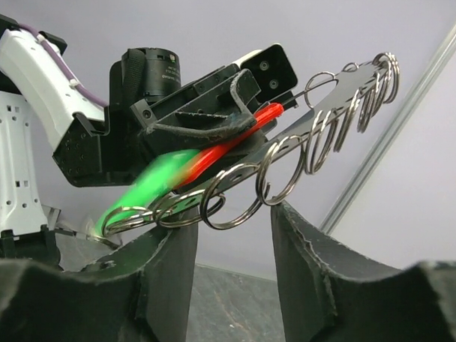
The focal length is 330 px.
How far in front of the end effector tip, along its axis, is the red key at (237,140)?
2.9 cm

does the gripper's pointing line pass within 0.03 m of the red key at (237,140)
yep

